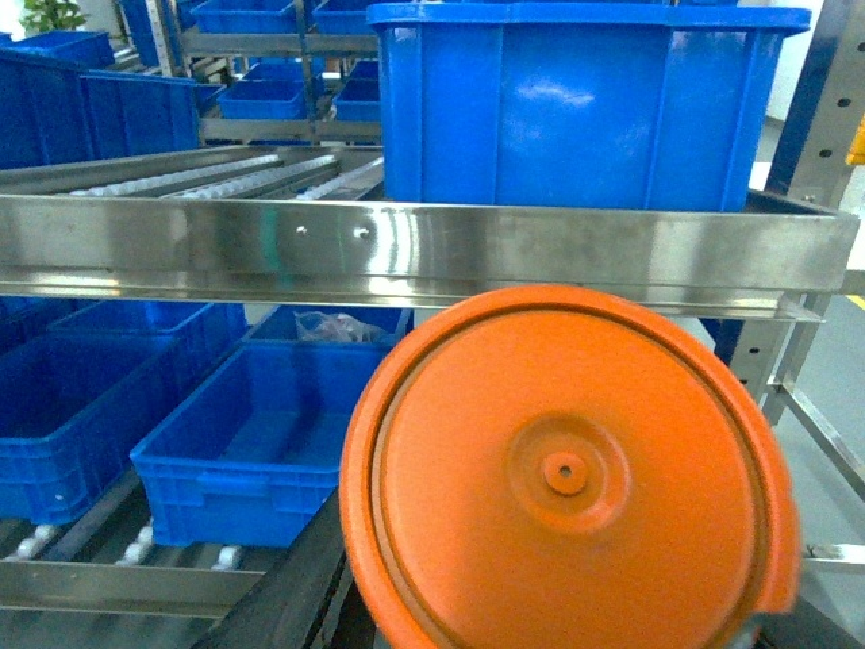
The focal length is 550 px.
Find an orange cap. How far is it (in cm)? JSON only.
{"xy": [568, 473], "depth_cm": 6.5}
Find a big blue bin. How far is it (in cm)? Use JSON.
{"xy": [568, 110], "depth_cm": 44.8}
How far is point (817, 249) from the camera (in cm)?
48.1
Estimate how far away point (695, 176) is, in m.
0.466
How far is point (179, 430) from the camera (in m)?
0.873
